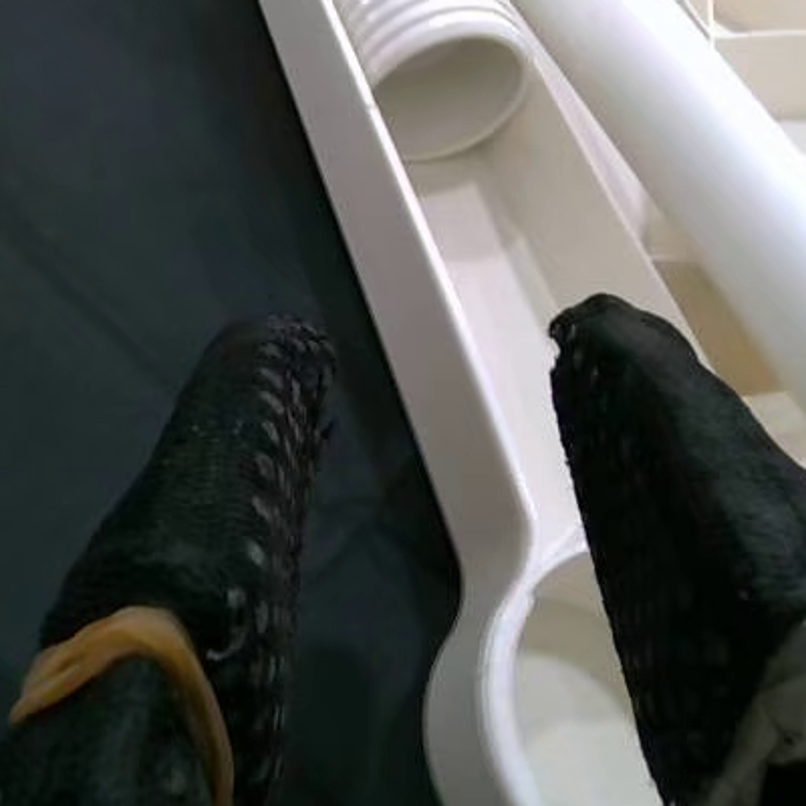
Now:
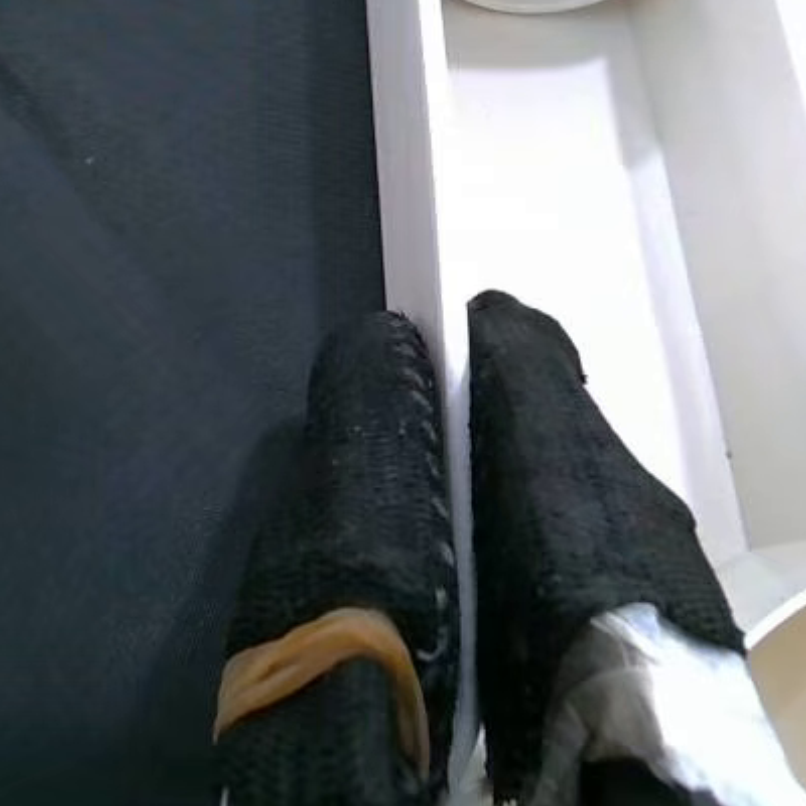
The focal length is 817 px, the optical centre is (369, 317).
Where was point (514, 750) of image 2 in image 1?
on the gripper
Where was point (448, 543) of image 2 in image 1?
on the gripper
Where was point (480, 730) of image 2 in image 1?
on the gripper
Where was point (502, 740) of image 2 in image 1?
on the gripper
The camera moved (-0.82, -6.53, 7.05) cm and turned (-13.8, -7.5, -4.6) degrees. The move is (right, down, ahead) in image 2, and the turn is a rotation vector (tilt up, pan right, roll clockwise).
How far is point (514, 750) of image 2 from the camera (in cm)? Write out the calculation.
In image 1: it moves with the camera, so can't triangulate
Estimated depth ≈ 6.3 cm
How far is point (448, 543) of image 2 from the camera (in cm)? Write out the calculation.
In image 1: it moves with the camera, so can't triangulate
Estimated depth ≈ 6.3 cm
